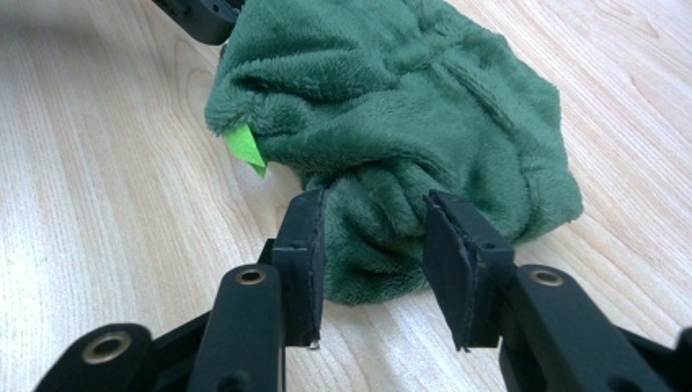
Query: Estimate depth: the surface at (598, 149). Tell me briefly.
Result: The range from the camera to the surface at (598, 149) is 193 millimeters.
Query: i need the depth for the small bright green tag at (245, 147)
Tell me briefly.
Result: Measured from the camera, the small bright green tag at (245, 147) is 127 millimeters away.
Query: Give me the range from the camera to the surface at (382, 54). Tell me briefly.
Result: Looking through the camera, the surface at (382, 54) is about 141 millimeters away.
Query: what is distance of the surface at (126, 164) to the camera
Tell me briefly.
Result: The range from the camera to the surface at (126, 164) is 168 millimeters.
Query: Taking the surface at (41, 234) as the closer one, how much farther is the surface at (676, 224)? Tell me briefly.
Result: The front-to-back separation from the surface at (41, 234) back to the surface at (676, 224) is 25 millimeters.
